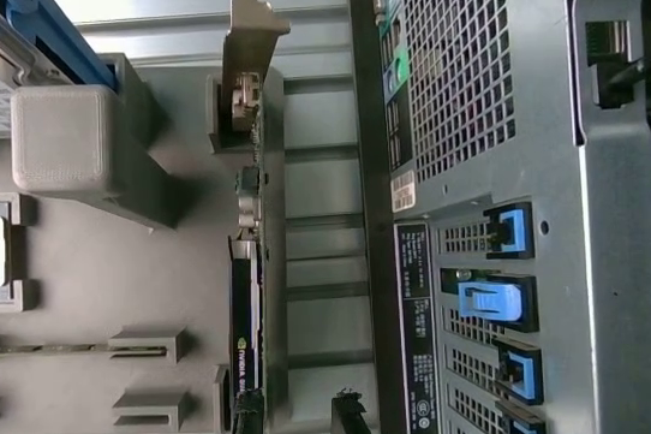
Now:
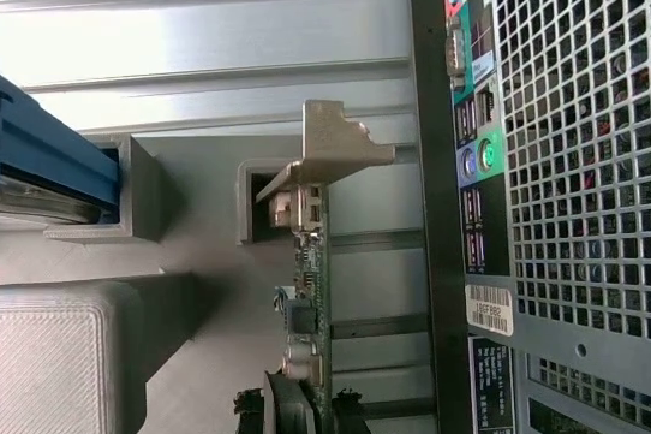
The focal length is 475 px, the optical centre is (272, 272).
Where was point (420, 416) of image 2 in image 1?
[358, 297]
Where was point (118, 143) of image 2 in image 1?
[114, 60]
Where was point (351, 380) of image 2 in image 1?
[302, 266]
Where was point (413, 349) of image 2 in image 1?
[351, 241]
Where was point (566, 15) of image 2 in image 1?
out of view
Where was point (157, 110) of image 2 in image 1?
[147, 47]
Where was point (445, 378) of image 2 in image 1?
[375, 258]
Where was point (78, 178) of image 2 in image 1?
[85, 72]
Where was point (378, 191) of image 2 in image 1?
[324, 113]
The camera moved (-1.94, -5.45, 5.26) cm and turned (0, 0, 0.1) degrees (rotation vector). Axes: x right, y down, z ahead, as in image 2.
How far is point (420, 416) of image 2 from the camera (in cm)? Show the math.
Match in image 1: (358, 297)
Lens distortion: small
With the camera's turn undone = (358, 297) rotated by (0, 0, -0.1) degrees = (358, 297)
Shift in y = 297 − 416 = -119 px
Pixels from centre = 297 − 272 = 25 px
Depth = (focal length × move down − pixels from centre × move ahead) / shift = (475 × (-5.45) − 25 × 5.26) / (-119) = (-2588.75 − 131.5) / (-119) = -2720.25 / (-119) = 22.9 cm
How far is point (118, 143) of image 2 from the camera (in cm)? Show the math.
Match in image 1: (114, 60)
Lens distortion: small
With the camera's turn undone = (114, 60) rotated by (0, 0, -0.1) degrees = (114, 60)
Shift in y = 60 − 143 = -83 px
Pixels from centre = 60 − 272 = -212 px
Depth = (focal length × move down − pixels from centre × move ahead) / shift = (475 × (-5.45) − (-212) × 5.26) / (-83) = (-2588.75 − (-1115.12)) / (-83) = -1473.63 / (-83) = 17.8 cm
